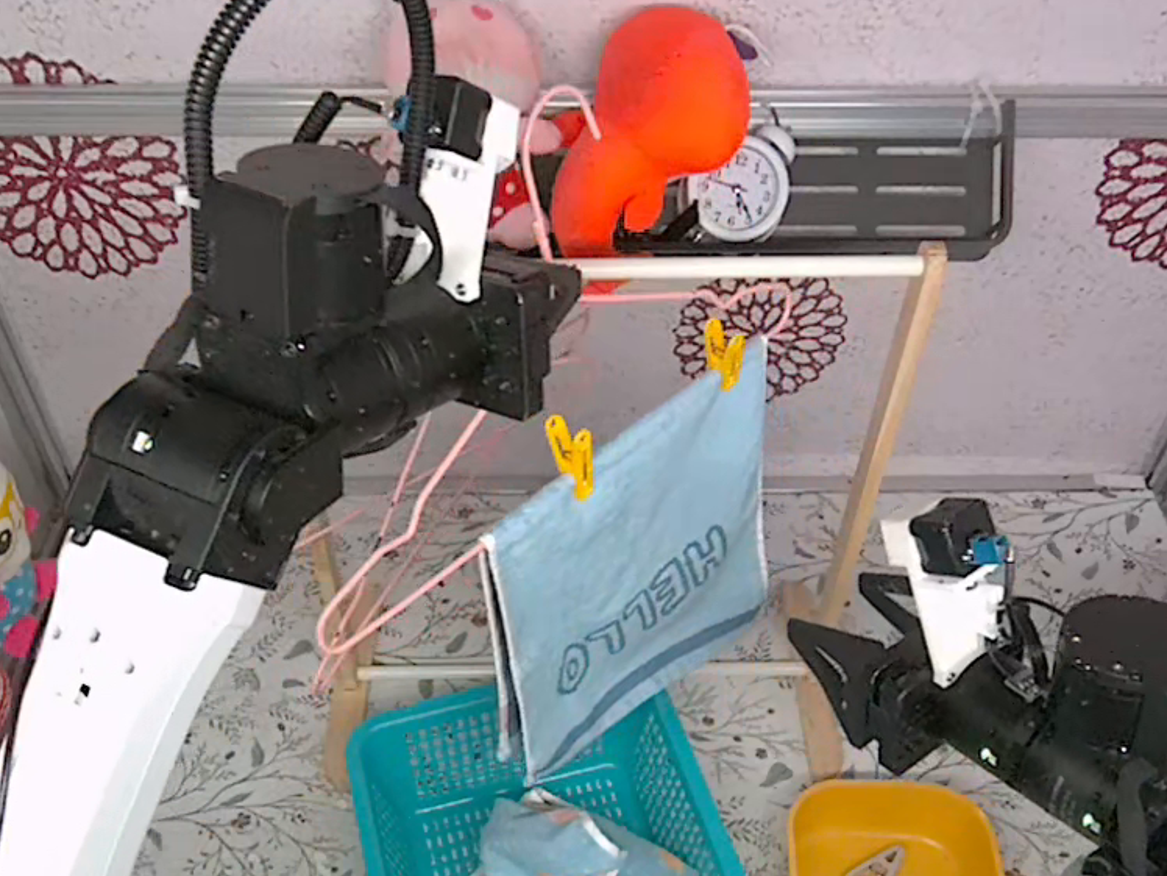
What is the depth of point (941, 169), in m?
0.948
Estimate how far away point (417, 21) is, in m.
0.457
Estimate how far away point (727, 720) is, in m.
1.056
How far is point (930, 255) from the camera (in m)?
0.725
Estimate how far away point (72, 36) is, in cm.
91.2
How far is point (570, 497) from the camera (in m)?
0.682
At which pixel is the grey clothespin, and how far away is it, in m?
(880, 865), 0.949 m
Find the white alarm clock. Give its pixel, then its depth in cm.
(743, 202), 91.9 cm
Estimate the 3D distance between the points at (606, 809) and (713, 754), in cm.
11.1
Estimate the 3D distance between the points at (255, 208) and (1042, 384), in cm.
97.5
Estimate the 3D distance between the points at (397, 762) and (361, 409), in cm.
51.8
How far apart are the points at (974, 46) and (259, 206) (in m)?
0.736
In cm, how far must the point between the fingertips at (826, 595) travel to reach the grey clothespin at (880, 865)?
36.0
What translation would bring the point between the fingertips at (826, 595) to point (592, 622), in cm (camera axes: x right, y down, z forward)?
-13.5, 1.8, 10.9
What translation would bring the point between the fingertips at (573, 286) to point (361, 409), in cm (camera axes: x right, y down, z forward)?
-9.1, 8.7, -12.8
